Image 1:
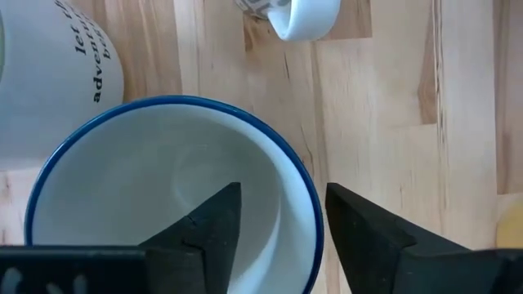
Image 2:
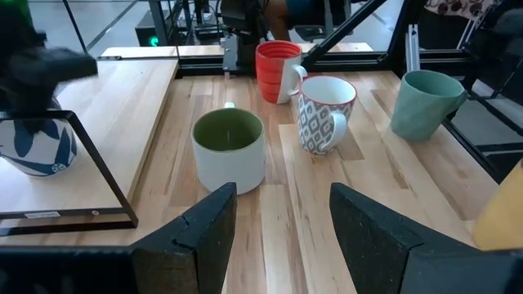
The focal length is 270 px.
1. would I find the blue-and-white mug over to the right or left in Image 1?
left
